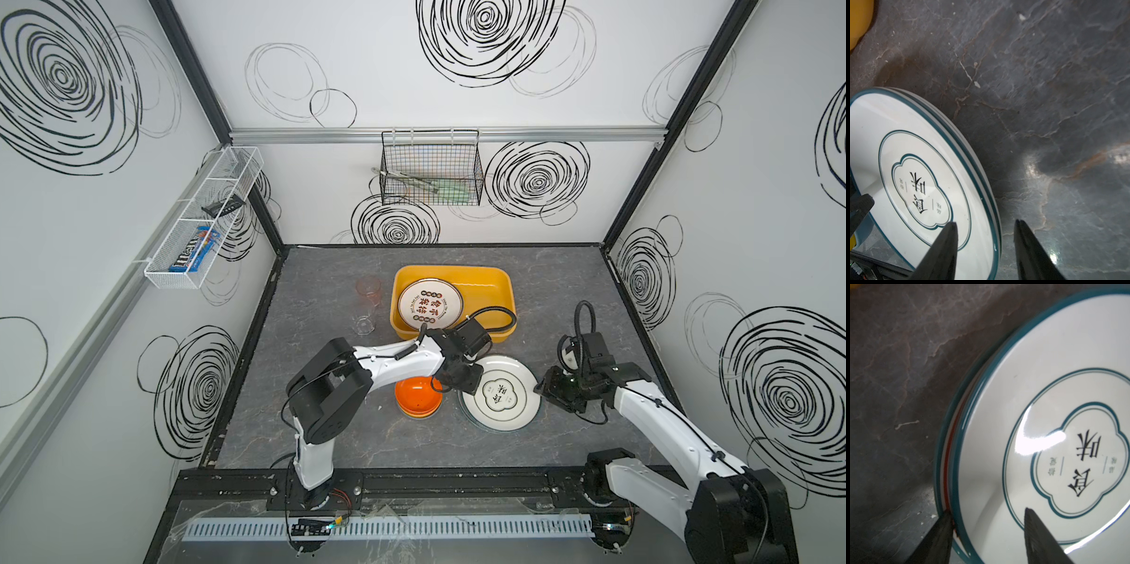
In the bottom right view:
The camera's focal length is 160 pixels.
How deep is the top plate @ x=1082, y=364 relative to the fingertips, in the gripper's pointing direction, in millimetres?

I'd say 41 mm.

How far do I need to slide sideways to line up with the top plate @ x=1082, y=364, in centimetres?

5.9 cm right to line up with the top plate @ x=1082, y=364.

